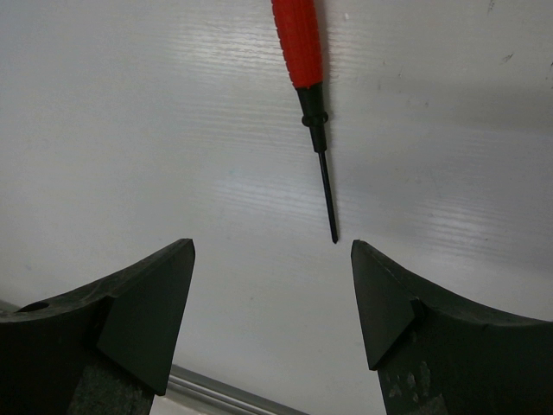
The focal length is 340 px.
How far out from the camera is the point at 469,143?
0.194 meters

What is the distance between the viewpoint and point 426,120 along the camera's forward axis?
196mm

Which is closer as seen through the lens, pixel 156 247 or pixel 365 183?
pixel 365 183

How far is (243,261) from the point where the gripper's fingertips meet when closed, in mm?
147

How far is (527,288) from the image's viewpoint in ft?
0.712

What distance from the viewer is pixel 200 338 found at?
35.7 cm

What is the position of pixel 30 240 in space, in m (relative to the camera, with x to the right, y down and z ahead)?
(-0.296, 0.042, 0.392)

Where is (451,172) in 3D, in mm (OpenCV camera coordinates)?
(101, -20, 204)

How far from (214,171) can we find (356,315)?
16.0 cm

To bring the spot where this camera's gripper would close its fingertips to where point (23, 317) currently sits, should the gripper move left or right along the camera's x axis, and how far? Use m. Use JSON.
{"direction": "left", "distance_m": 0.042}

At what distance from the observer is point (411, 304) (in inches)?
3.12

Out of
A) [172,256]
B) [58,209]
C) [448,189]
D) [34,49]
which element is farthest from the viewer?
[58,209]

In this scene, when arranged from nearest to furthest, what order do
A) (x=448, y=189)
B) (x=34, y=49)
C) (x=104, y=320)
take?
(x=104, y=320) → (x=448, y=189) → (x=34, y=49)

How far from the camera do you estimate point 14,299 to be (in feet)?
1.537

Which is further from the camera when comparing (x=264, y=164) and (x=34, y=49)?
(x=34, y=49)

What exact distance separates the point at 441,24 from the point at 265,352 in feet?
0.987

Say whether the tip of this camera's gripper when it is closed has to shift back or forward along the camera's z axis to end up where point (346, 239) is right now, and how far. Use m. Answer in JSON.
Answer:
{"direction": "forward", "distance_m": 0.098}

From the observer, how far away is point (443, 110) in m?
0.191

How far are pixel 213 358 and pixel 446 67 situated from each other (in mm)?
343

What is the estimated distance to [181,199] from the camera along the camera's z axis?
0.934 feet

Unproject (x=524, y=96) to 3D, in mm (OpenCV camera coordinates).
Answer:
(126, -57, 175)

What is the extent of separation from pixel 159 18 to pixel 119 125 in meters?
0.093

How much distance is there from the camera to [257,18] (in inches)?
8.04

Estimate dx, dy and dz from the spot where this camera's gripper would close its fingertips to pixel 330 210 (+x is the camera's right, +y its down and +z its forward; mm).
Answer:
(38, -15, 88)

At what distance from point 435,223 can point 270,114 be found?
0.426ft

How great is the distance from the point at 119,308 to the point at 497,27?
0.204m

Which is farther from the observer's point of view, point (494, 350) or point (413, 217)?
point (413, 217)
